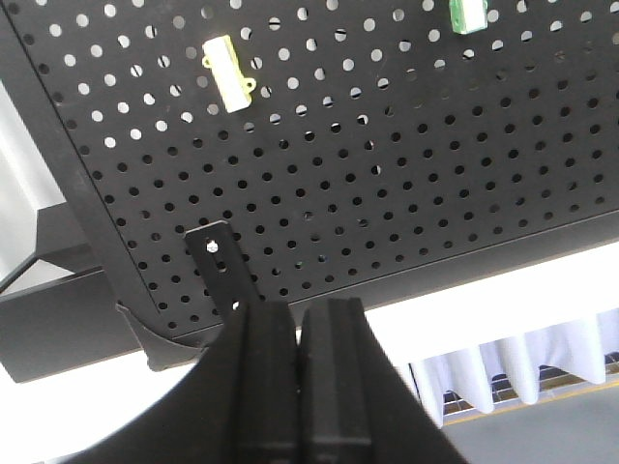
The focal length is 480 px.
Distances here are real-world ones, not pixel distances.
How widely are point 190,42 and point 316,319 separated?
0.654 feet

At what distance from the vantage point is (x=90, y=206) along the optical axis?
0.942ft

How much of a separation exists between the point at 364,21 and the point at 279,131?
0.242 ft

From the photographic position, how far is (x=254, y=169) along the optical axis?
0.280m

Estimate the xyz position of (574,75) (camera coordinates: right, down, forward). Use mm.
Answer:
(153, -75, 264)

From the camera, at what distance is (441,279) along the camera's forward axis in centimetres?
31.1

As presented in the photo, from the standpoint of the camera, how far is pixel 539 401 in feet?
3.850

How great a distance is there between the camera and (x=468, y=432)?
1168 mm

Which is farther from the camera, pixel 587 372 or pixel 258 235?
pixel 587 372

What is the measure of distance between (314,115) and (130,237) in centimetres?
13.6

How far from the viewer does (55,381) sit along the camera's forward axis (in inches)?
14.43

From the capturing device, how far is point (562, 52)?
0.260 meters

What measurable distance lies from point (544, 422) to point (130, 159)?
120.8 centimetres

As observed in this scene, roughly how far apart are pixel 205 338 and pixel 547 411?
44.52 inches

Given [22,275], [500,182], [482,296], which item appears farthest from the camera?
[22,275]

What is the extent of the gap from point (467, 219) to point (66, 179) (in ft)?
0.796

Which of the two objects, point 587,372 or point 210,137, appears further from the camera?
point 587,372

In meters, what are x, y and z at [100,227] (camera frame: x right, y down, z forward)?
(-0.121, 0.010, 0.293)

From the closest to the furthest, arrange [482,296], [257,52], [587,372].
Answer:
[257,52], [482,296], [587,372]

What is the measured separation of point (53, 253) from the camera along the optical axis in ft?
1.139

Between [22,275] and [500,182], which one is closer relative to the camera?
[500,182]

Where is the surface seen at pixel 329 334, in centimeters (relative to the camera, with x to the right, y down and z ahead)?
(0.6, 2.5, 9.4)

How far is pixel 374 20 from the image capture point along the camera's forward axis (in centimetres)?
25.1
